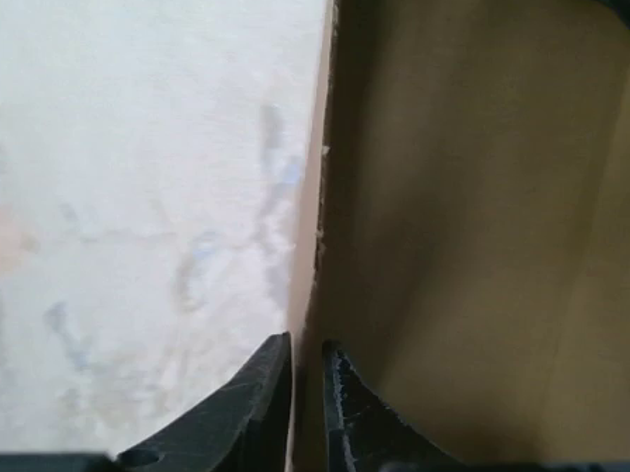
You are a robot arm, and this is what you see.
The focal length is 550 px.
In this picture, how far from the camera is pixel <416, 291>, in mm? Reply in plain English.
Looking through the camera, pixel <416, 291> is about 163mm away.
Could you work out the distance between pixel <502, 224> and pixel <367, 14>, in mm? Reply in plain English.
The Euclidean distance from pixel <502, 224> to pixel <367, 14> measures 70mm.
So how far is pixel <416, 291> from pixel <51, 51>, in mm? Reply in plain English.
The distance separating pixel <416, 291> and pixel <51, 51> is roughly 311mm.
